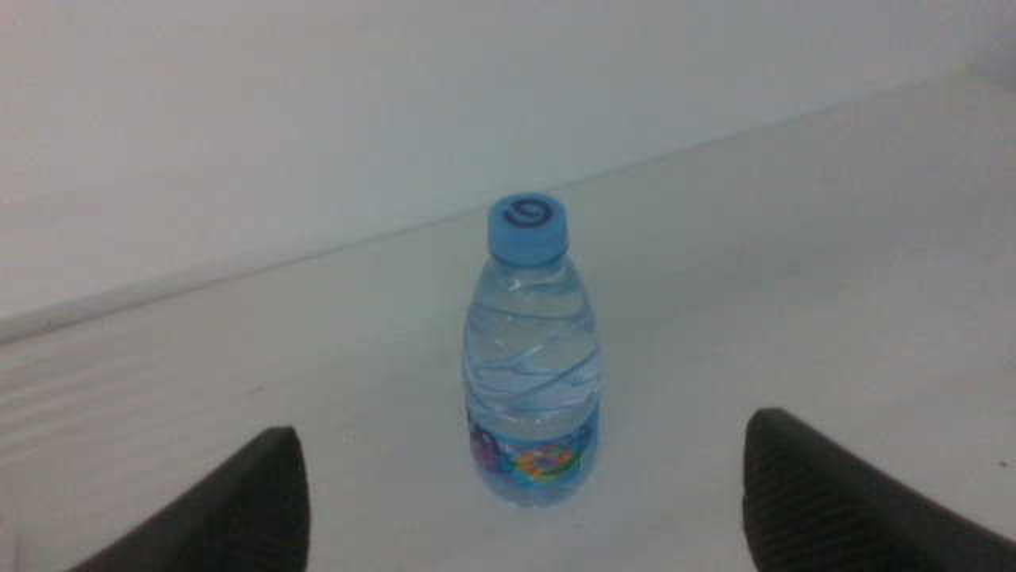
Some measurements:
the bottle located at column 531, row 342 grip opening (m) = 0.062
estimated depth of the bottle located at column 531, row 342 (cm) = 30.2
